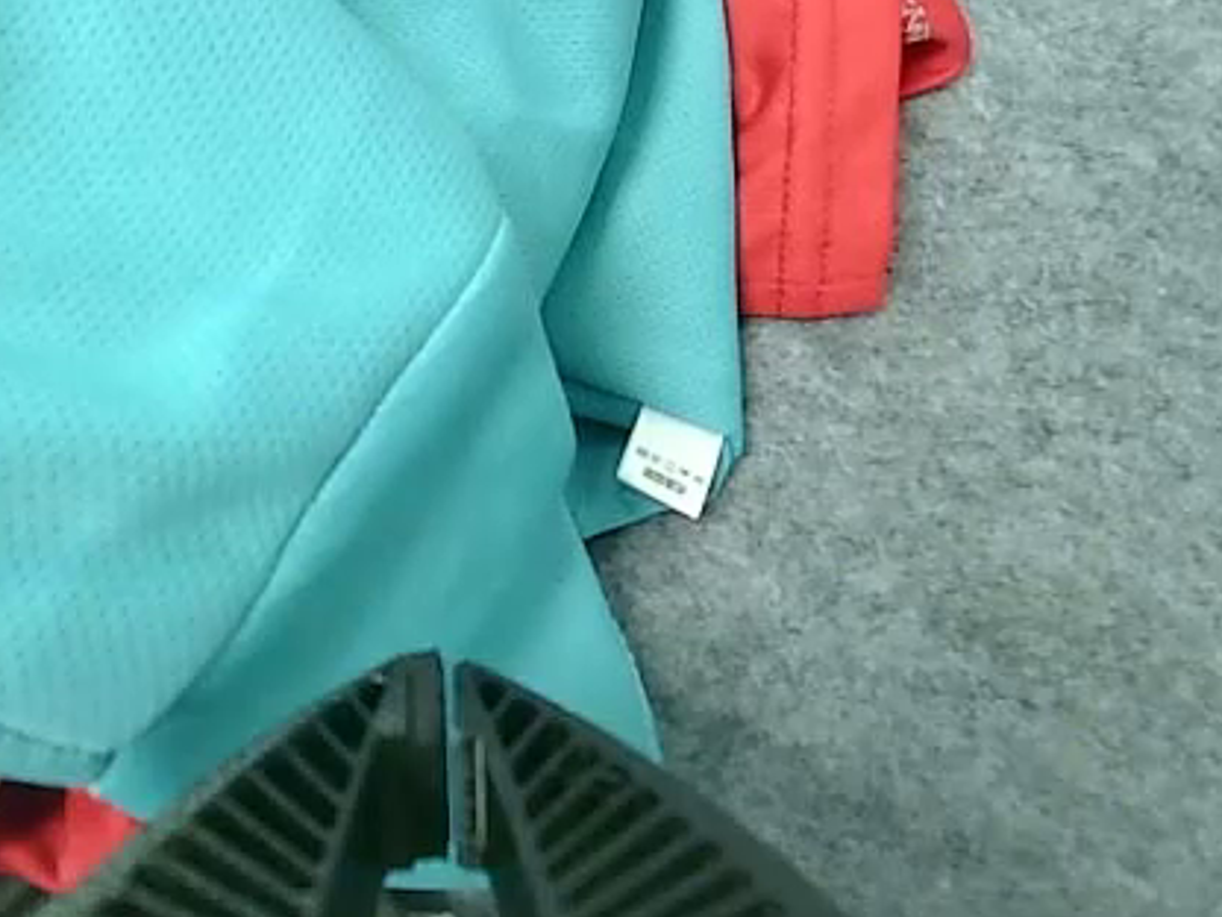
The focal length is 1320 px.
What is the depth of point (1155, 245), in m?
0.232
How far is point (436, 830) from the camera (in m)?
0.121
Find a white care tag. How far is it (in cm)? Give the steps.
Pixel: (671, 462)
Edges: (628, 447), (711, 477)
Apparent size = √((711 − 628)² + (477 − 447)²) = 88 px
Real size ≈ 1.3 cm
Depth = focal length × real size / apparent size = 1320 × 1.3 / 88 = 19.5 cm
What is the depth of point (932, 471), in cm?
21.2
